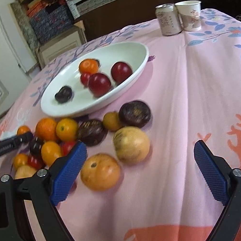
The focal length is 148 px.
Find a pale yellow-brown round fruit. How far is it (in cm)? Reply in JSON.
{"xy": [131, 144], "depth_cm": 13.4}
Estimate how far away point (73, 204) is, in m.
0.13
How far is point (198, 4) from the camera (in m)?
0.30
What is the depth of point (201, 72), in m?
0.22
